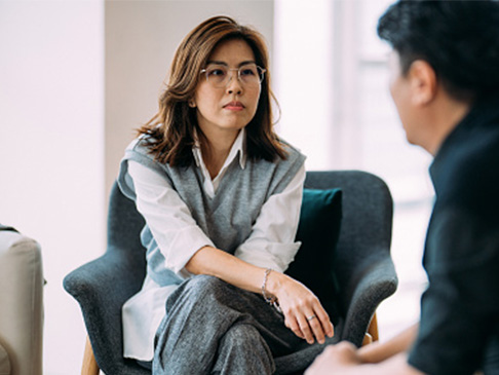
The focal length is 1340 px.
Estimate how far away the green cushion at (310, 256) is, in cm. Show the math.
Edges: (336, 188), (334, 325)
Real size ≈ 29.3 cm
Apparent size = sqrt((336 - 334)^2 + (325 - 188)^2) = 137 px
Depth = focal length * real size / apparent size = 1340 * 29.3 / 137 = 286.6 cm
